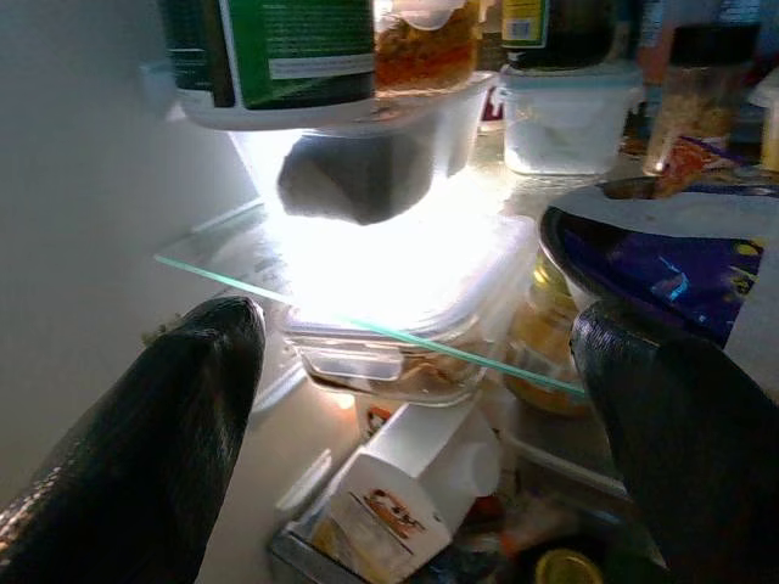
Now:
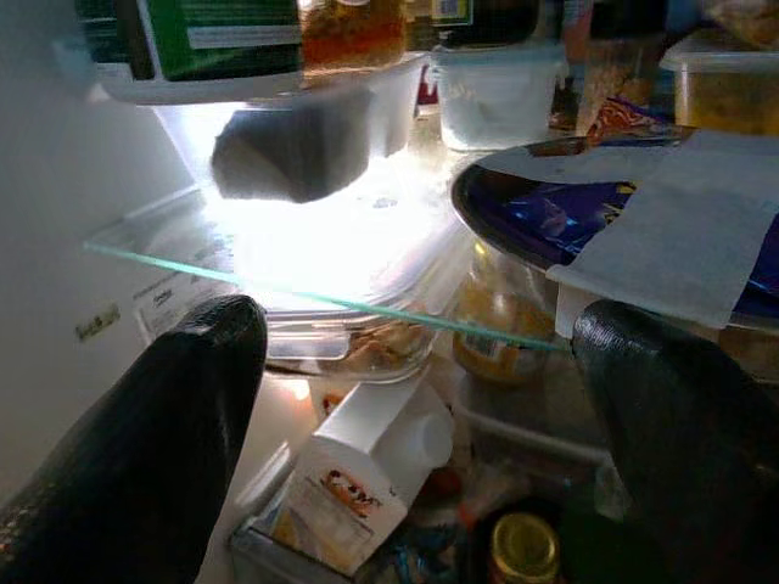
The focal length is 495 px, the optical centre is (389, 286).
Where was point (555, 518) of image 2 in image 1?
[603, 560]
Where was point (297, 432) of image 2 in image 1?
[340, 441]
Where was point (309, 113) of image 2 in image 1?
[377, 140]
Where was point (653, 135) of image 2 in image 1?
[742, 181]
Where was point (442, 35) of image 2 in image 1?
[511, 56]
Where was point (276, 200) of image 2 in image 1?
[339, 220]
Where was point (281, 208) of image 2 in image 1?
[344, 228]
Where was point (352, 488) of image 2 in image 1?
[395, 509]
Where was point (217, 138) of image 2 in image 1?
[285, 158]
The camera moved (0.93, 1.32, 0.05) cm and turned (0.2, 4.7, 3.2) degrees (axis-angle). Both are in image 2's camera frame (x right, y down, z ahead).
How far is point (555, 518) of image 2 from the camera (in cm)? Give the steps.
Same point in image 1: (603, 560)
Lens distortion: small
Corrected for the turn = (603, 560) rotated by (-0.2, -4.7, -3.2) degrees = (571, 542)
Disparity in y = 542 - 518 = 24 px
Pixels from centre = 542 - 286 = 256 px
Depth = (focal length · move down - pixels from centre · move ahead) / disparity = (495 · 1.32 - 256 · 0.05) / 24 = (653.4 - 12.8) / 24 = 640.6 / 24 = 26.7 cm
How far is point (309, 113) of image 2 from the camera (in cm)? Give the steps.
Same point in image 1: (377, 140)
Lens distortion: small
Corrected for the turn = (377, 140) rotated by (-0.2, -4.7, -3.2) degrees = (328, 143)
Disparity in y = 143 - 113 = 30 px
Pixels from centre = 143 - 286 = -143 px
Depth = (focal length · move down - pixels from centre · move ahead) / disparity = (495 · 1.32 - (-143) · 0.05) / 30 = (653.4 - (-7.15)) / 30 = 660.55 / 30 = 22.0 cm
